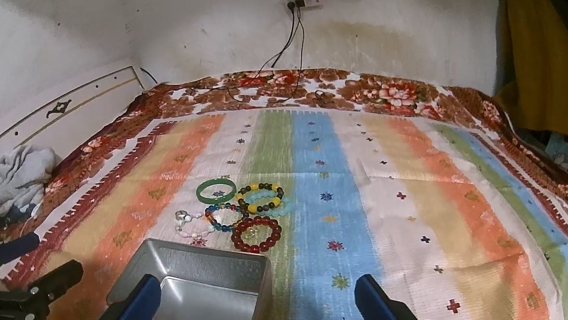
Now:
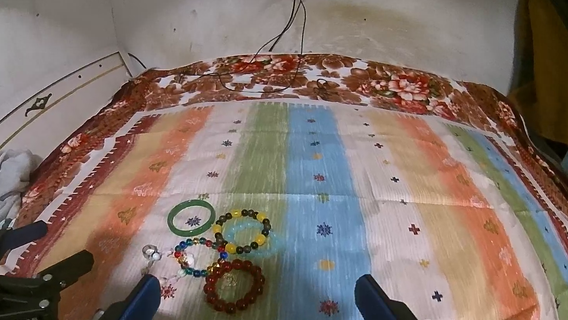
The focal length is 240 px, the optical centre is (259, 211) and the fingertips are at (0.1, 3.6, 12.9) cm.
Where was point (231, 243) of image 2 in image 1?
[252, 204]
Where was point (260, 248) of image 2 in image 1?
[275, 208]
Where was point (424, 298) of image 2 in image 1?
[413, 241]
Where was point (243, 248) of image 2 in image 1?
[262, 207]
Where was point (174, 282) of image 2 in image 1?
[205, 235]
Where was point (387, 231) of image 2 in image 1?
[378, 197]
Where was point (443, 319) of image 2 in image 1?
[432, 256]
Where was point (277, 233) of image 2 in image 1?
[288, 198]
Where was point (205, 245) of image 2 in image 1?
[230, 209]
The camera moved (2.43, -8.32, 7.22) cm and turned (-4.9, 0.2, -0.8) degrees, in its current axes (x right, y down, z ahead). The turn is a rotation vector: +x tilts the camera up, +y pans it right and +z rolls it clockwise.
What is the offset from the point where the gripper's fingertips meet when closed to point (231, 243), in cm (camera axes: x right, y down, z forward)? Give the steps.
Match in image 1: (252, 204)
Lens distortion: small
With the camera's turn undone = (252, 204) rotated by (4.9, -0.2, 0.8) degrees = (251, 183)
Parallax in y = 183 - 243 = -60 px
Pixels from centre = 183 - 211 = -28 px
Depth = (focal length · move down - pixels from centre · move ahead) / parallax = (240 · (-8.32) - (-28) · 7.22) / (-60) = (-1996.8 - (-202.16)) / (-60) = -1794.64 / (-60) = 29.9 cm
Right of the camera = (x - centre x) · depth / focal length = (231 - 259) · 29.9 / 240 = -3.5 cm
Down from the camera = (y - centre y) · depth / focal length = (243 - 211) · 29.9 / 240 = 4.0 cm
Offset = (right, down, depth) - fingertips = (-3.5, 4.0, 29.9) - (0.1, 3.6, 12.9) = (-3.6, 0.4, 17.0) cm
Between the fingers? no
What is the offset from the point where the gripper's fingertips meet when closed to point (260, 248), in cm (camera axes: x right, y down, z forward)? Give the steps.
Match in image 1: (275, 208)
Lens distortion: small
With the camera's turn undone = (275, 208) rotated by (4.9, -0.2, 0.8) degrees = (274, 188)
Parallax in y = 188 - 248 = -60 px
Pixels from centre = 188 - 211 = -23 px
Depth = (focal length · move down - pixels from centre · move ahead) / parallax = (240 · (-8.32) - (-23) · 7.22) / (-60) = (-1996.8 - (-166.06)) / (-60) = -1830.74 / (-60) = 30.5 cm
Right of the camera = (x - centre x) · depth / focal length = (260 - 259) · 30.5 / 240 = 0.1 cm
Down from the camera = (y - centre y) · depth / focal length = (248 - 211) · 30.5 / 240 = 4.7 cm
Offset = (right, down, depth) - fingertips = (0.1, 4.7, 30.5) - (0.1, 3.6, 12.9) = (0.0, 1.1, 17.6) cm
Between the fingers? no
